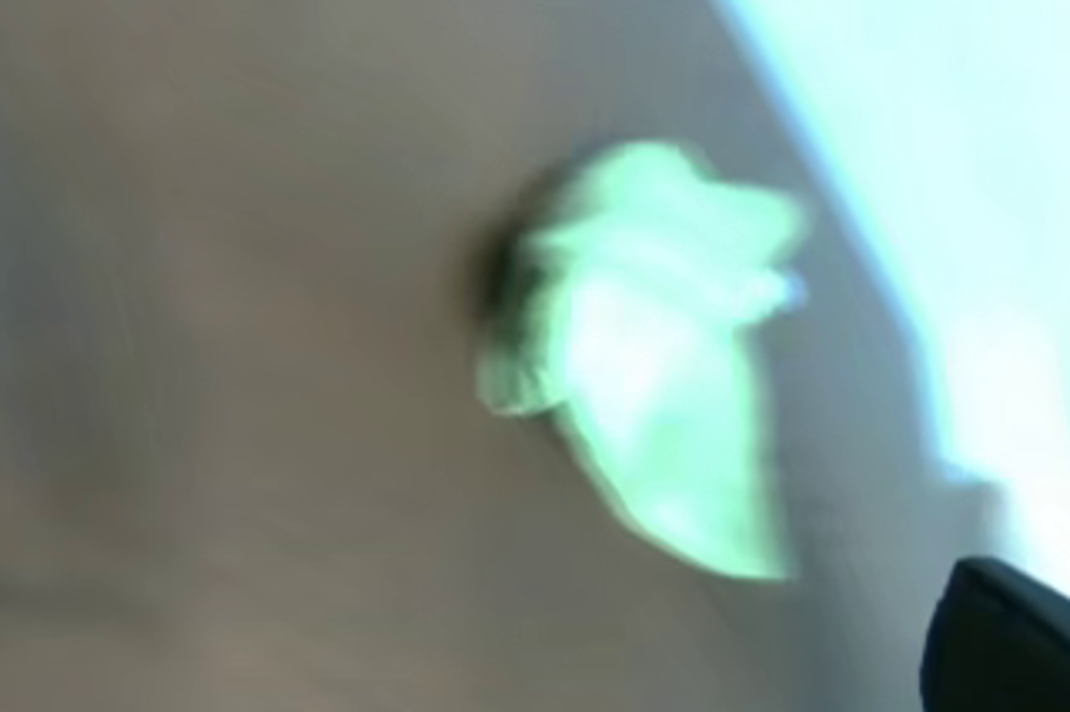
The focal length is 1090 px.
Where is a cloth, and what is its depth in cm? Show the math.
Position in the image: (653, 252)
Edge pixels: (630, 528), (649, 144)
Span in pixels = sqrt((649 - 630)^2 + (528 - 144)^2) = 384 px
True span: about 16.5 cm
Depth = focal length * true span / span in pixels = 1090 * 16.5 / 384 = 46.8 cm
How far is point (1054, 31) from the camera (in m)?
0.760
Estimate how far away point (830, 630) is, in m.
0.652
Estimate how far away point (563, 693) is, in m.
0.377
